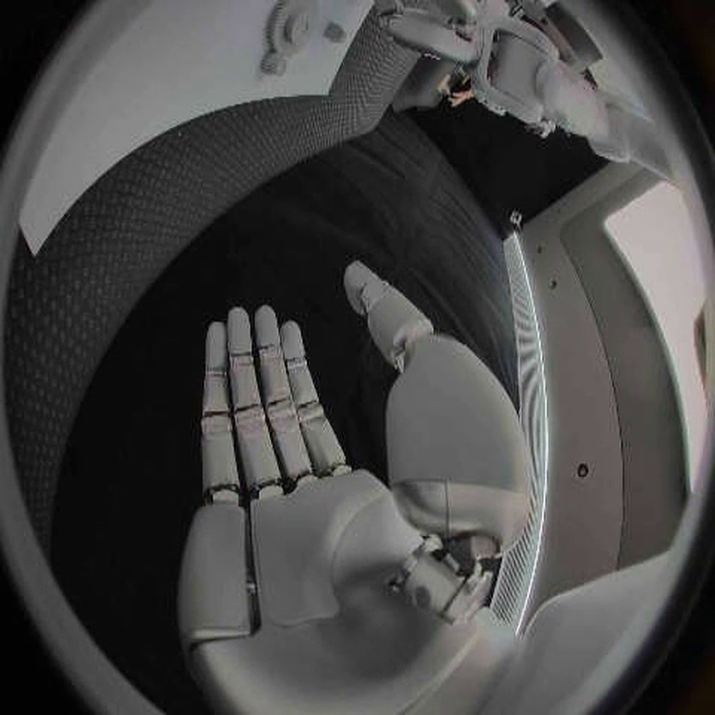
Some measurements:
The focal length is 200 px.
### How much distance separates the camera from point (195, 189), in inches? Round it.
6

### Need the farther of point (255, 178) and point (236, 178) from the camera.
point (255, 178)

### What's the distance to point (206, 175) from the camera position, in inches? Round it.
6

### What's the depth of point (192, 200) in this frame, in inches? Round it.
6

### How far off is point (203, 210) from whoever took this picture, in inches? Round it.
7

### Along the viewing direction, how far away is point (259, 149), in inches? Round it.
8

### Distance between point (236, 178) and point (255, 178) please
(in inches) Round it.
2

